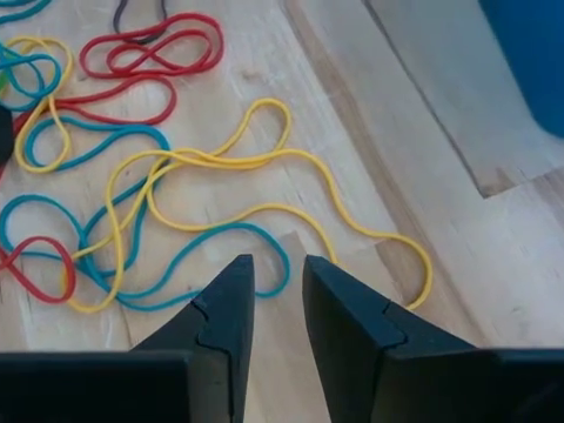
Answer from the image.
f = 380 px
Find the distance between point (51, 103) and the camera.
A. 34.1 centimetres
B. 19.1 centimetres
B
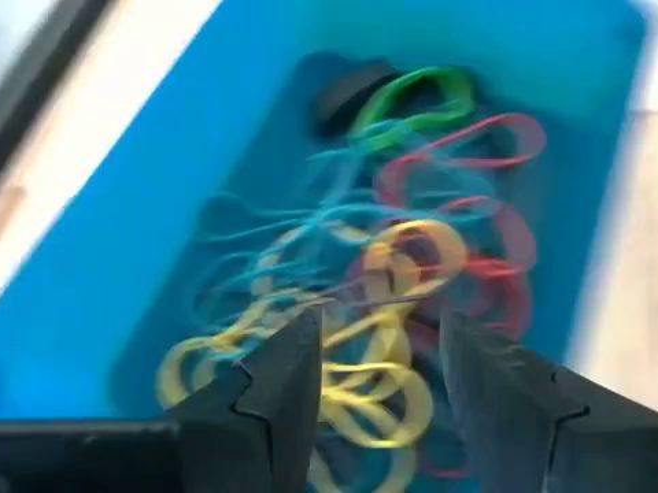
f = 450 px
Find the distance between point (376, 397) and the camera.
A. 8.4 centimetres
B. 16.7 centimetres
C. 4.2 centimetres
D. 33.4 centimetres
B
